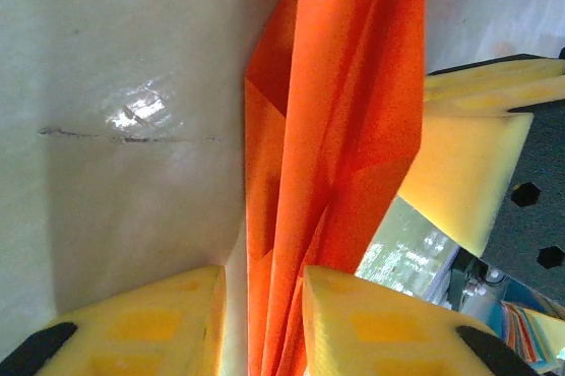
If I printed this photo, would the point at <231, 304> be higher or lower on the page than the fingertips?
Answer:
Lower
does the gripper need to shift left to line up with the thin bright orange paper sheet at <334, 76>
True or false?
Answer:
False
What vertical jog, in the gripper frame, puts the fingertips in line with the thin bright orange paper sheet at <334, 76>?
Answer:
4.3 cm up
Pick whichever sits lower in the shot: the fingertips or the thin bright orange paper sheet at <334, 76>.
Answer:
The fingertips
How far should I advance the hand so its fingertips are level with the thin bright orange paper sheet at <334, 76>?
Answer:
0.9 cm
